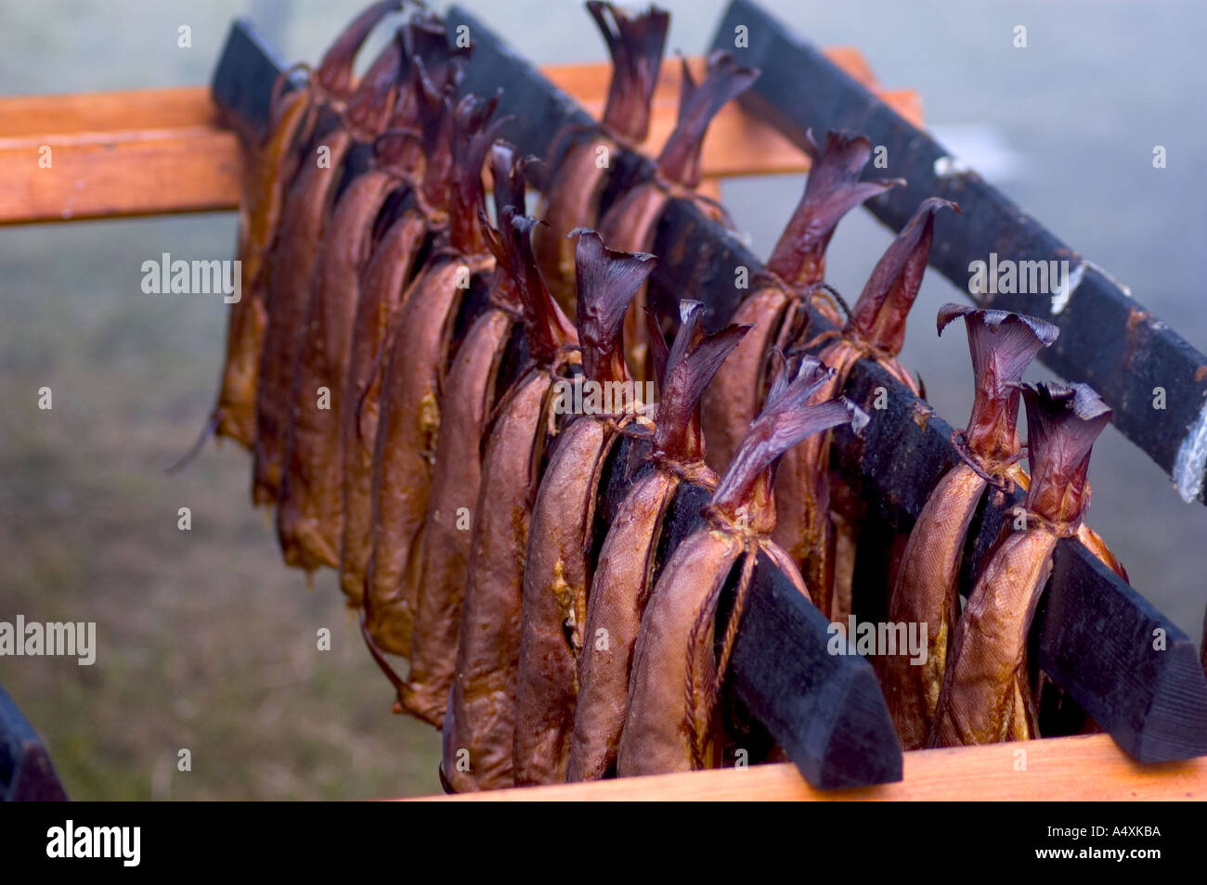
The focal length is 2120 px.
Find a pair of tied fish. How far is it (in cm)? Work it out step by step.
Pixel: (610, 588)
Endpoints: (538, 781), (692, 304)
Size in the image = √((692 - 538)² + (781 - 304)²) = 501 px
Actual size ≈ 24.9 cm
Depth = focal length · actual size / size in the image = 2120 · 24.9 / 501 = 105.4 cm
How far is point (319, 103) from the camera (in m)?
1.481
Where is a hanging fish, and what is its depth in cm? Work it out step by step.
Pixel: (465, 461)
Endpoints: (421, 716), (513, 152)
Size in the image = √((513 - 421)² + (716 - 152)²) = 571 px
Actual size ≈ 32.7 cm
Depth = focal length · actual size / size in the image = 2120 · 32.7 / 571 = 121.4 cm
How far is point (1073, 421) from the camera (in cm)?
95.4
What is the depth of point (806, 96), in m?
1.507
